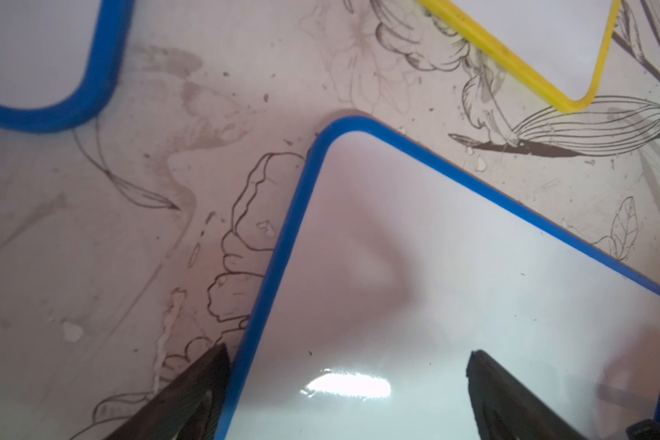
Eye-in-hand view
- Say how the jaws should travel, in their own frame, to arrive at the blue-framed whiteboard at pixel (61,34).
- 0.085 m left, then 0.099 m up, then 0.029 m forward
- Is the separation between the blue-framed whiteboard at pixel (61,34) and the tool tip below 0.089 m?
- No
